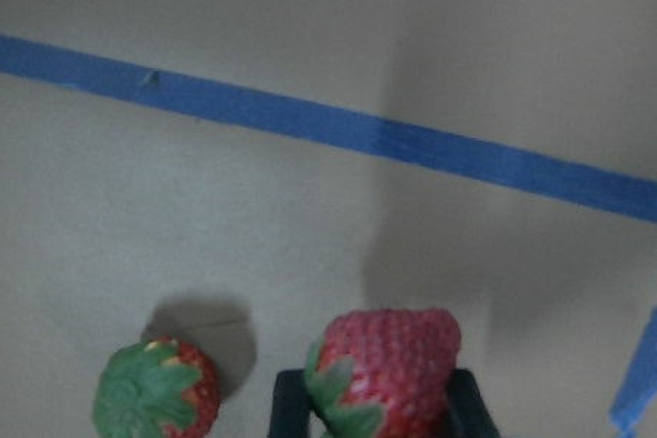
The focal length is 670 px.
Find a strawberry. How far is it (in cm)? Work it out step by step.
Location: (157, 396)
Opposite edges: (93, 415), (216, 381)
Size in the image = sqrt((216 - 93)^2 + (415 - 381)^2) = 128 px
Real size ≈ 3.1 cm
Distance = focal length * real size / size in the image = 670 * 3.1 / 128 = 16.2 cm
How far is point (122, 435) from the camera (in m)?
0.17
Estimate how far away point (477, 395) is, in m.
0.14
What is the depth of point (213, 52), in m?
0.16
